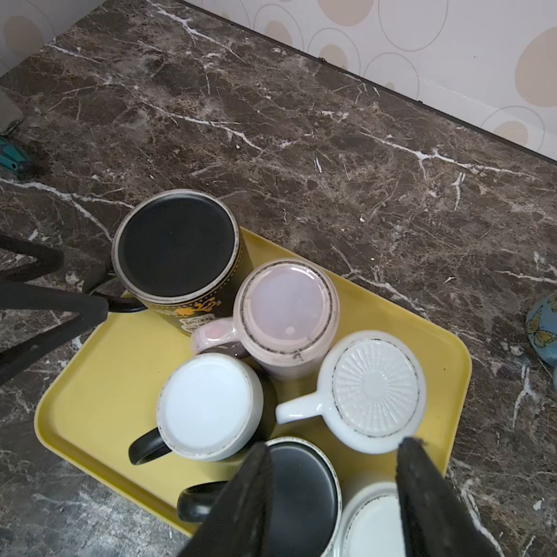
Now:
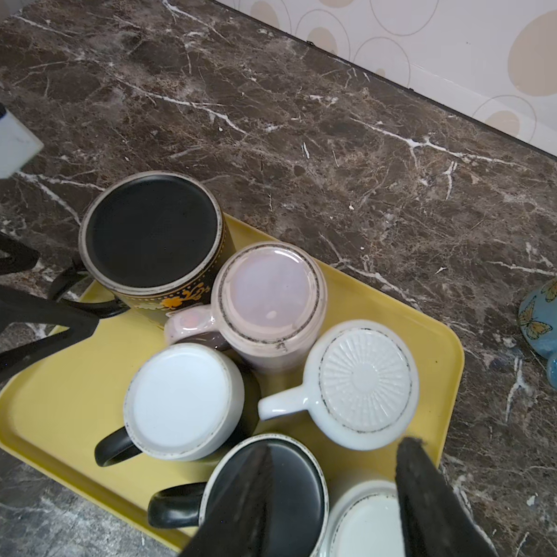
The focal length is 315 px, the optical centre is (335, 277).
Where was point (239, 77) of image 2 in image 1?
[254, 96]
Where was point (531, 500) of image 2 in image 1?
[537, 504]
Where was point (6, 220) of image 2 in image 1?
[44, 236]
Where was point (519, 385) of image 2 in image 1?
[526, 392]
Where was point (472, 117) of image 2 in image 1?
[480, 127]
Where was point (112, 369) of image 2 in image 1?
[141, 374]
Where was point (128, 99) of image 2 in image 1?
[152, 120]
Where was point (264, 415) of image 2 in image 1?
[281, 420]
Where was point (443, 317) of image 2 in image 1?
[451, 325]
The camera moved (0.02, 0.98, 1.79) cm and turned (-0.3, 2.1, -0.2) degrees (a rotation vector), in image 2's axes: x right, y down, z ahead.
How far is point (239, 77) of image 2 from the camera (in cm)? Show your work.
In image 1: (254, 96)
Lens distortion: small, but non-square pixels can throw off triangulation
Depth by eye ≈ 47.1 cm
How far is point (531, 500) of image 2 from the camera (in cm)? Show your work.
In image 1: (537, 504)
Lens distortion: small, but non-square pixels can throw off triangulation
Depth by eye ≈ 30.8 cm
